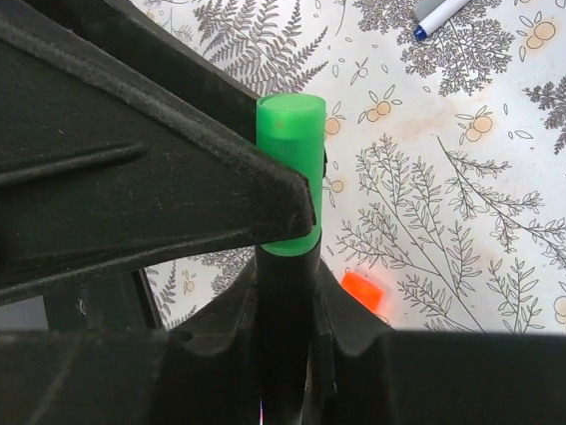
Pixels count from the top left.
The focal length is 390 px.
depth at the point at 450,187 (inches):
9
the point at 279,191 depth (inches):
3
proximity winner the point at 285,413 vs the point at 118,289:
point at 285,413
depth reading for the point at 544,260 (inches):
8
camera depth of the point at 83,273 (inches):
3
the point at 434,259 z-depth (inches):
9
